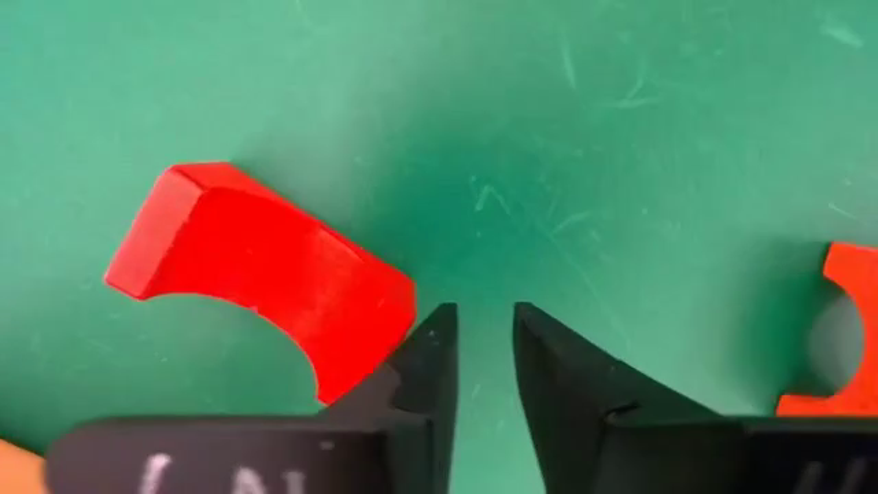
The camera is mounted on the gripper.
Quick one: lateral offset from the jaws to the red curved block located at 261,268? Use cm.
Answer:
left: 5.3 centimeters
